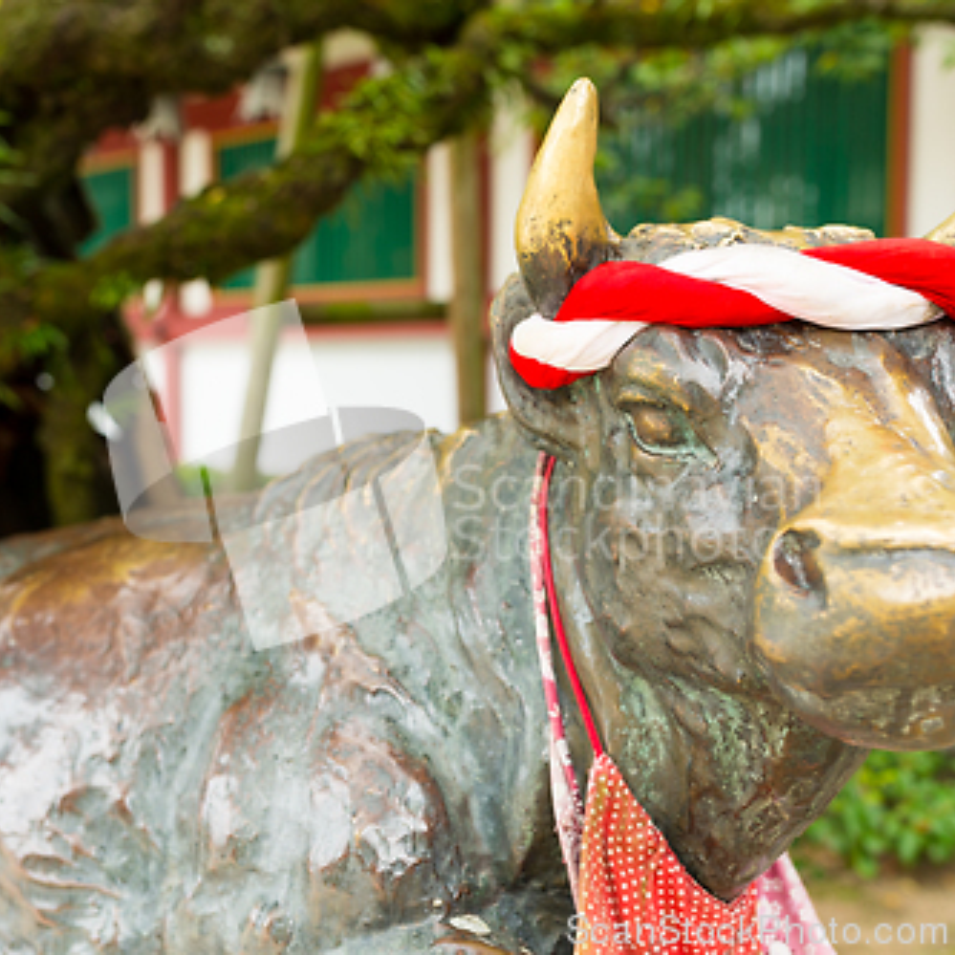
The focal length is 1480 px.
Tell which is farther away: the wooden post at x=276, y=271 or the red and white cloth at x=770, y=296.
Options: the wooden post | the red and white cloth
the wooden post
